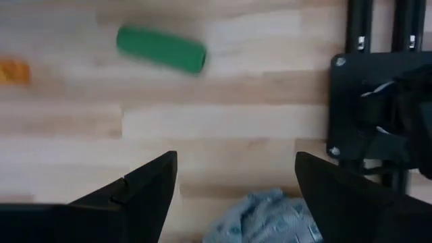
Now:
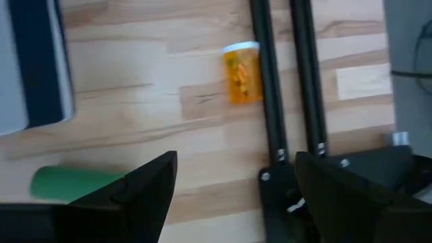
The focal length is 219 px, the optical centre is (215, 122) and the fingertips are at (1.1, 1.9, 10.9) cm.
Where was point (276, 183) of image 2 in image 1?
[353, 68]
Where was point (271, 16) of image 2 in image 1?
out of view
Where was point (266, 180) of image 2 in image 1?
[340, 65]
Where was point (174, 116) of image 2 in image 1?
out of view
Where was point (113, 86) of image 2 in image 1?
out of view
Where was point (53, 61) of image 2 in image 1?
out of view
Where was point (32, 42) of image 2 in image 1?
out of view
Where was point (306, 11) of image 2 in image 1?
out of view
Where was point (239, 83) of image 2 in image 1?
out of view
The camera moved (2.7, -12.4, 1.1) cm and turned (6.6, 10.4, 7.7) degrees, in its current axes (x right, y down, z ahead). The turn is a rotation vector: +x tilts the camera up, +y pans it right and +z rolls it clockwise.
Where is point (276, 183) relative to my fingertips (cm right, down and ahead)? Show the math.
Same point in image 1: (353, 68)
Lens distortion: small
Corrected for the turn = (353, 68) rotated by (-6.6, -10.4, -7.7) degrees = (295, 84)
Shift in y = 84 − 183 = -99 px
Pixels from centre = 84 − 122 = -38 px
Depth = (focal length × move down − pixels from centre × move ahead) / shift = (219 × (-12.4) − (-38) × 1.1) / (-99) = (-2715.6 − (-41.8)) / (-99) = -2673.8 / (-99) = 27.0 cm
Right of the camera = (x − centre x) × depth / focal length = (276 − 215) × 27.0 / 219 = 7.5 cm
Down from the camera = (y − centre y) × depth / focal length = (183 − 122) × 27.0 / 219 = 7.5 cm
From the fingertips = (right, down, depth) − fingertips = (7.5, 7.5, 27.0) − (1.1, 1.9, 10.9) = (6.4, 5.6, 16.1) cm
Between the fingers? no
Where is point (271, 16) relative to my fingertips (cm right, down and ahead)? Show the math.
Same point in image 1: out of view, so can't triangulate
Depth by eye ≈ 28.4 cm
Right of the camera = (x − centre x) × depth / focal length = (271 − 215) × 28.4 / 219 = 7.3 cm
Down from the camera = (y − centre y) × depth / focal length = (16 − 122) × 28.4 / 219 = -13.7 cm
From the fingertips = (right, down, depth) − fingertips = (7.3, -13.7, 28.4) − (1.1, 1.9, 10.9) = (6.2, -15.6, 17.5) cm
Between the fingers? no
